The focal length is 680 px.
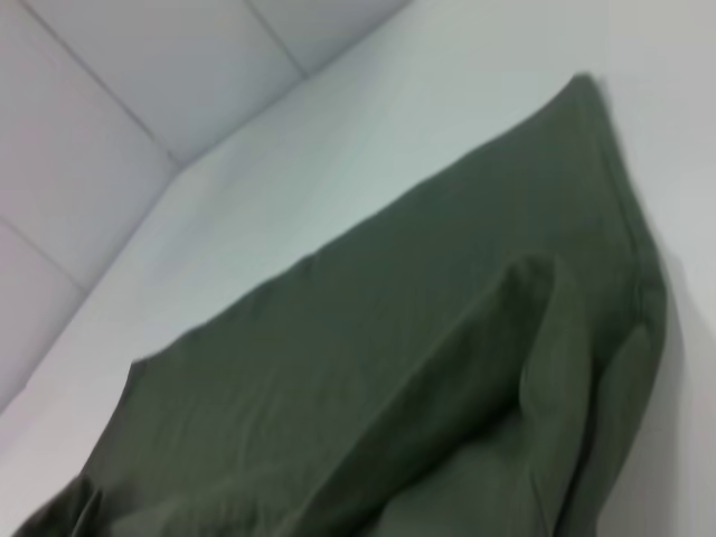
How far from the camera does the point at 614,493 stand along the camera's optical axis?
26.9 centimetres

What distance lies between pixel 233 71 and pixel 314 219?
707mm

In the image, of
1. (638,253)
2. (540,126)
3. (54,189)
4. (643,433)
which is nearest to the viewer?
(643,433)

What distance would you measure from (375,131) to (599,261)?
45.7 centimetres

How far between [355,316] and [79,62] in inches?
43.97

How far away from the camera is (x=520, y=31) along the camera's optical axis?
0.687 meters

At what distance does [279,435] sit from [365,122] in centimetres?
48.7

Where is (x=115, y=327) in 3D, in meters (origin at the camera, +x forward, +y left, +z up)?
(0.933, 0.339, -0.076)

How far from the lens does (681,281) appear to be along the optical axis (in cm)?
31.8

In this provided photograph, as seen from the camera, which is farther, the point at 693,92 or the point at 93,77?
the point at 93,77

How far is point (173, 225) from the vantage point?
1139 mm

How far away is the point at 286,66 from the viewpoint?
1.259 m

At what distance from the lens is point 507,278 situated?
0.370 m

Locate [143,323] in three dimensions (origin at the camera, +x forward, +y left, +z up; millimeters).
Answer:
(847, 274, -65)

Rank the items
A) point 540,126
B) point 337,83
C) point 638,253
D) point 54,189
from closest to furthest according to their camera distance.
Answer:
point 638,253 < point 540,126 < point 337,83 < point 54,189

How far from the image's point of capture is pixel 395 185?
2.035 feet

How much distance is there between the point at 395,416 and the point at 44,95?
1179mm

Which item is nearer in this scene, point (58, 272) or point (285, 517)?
point (285, 517)

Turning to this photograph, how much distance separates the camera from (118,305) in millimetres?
1007

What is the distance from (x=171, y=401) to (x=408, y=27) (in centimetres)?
68.4

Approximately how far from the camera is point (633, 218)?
36.7cm

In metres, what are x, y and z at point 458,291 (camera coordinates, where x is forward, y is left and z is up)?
(0.422, -0.059, -0.012)
